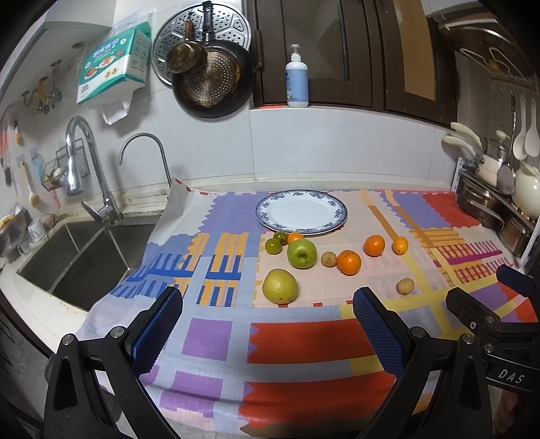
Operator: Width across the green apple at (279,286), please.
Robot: 1.9 inches
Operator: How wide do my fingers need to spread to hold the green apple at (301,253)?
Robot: 1.9 inches
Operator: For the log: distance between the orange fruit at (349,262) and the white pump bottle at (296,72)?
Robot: 18.6 inches
